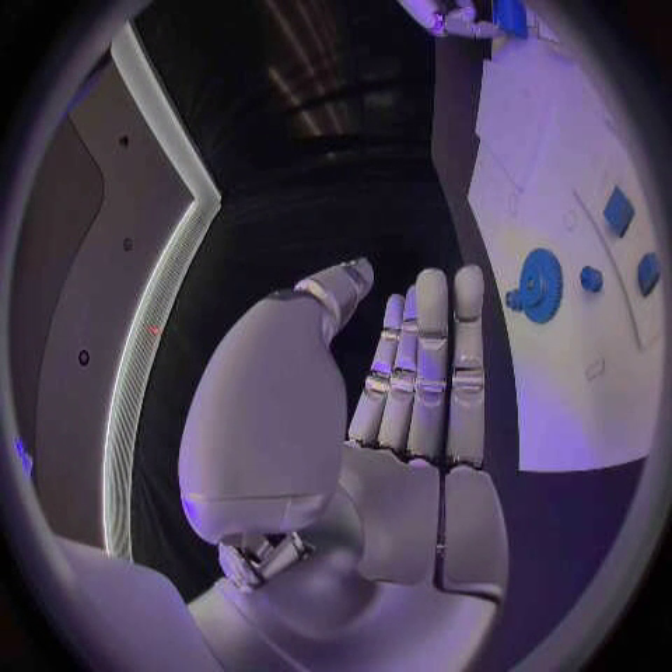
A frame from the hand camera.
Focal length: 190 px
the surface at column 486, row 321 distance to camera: 270 mm
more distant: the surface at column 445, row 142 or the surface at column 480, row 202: The surface at column 445, row 142
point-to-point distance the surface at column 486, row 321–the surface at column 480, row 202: 173 mm
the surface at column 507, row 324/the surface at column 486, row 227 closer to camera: The surface at column 507, row 324
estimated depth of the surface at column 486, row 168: 204 mm
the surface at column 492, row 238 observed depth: 231 mm
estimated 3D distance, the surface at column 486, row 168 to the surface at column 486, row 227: 81 mm
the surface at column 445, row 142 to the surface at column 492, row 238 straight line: 363 mm
